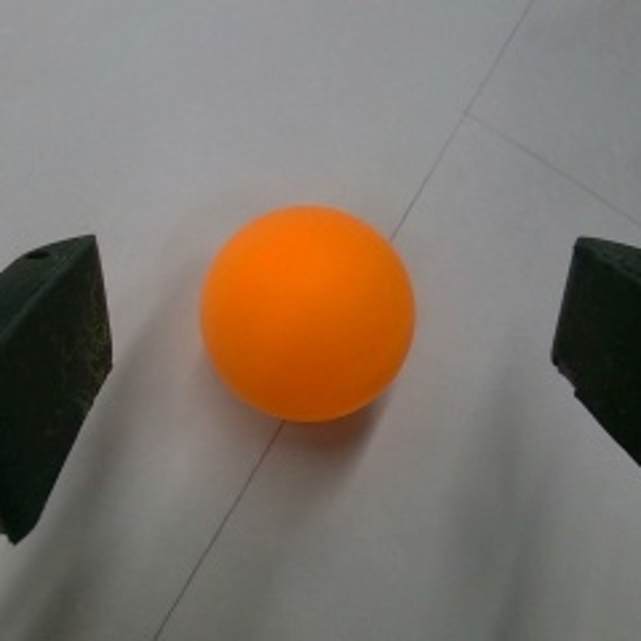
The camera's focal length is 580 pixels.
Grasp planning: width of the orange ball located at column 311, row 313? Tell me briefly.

The estimated width of the orange ball located at column 311, row 313 is 0.037 m.

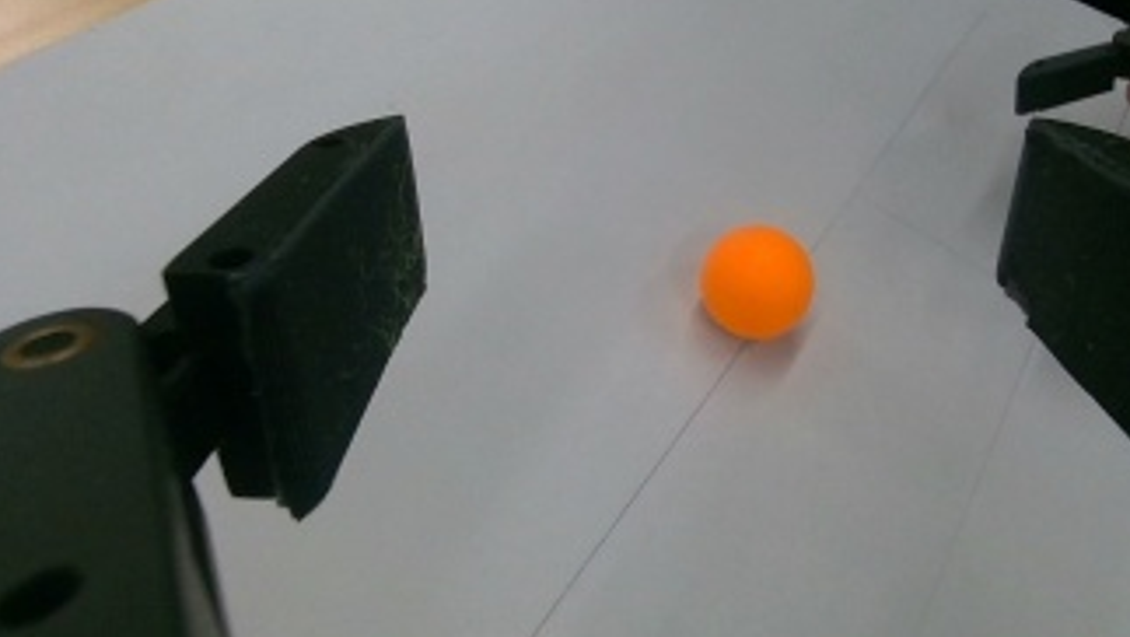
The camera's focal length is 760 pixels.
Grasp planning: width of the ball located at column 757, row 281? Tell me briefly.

The estimated width of the ball located at column 757, row 281 is 0.038 m.

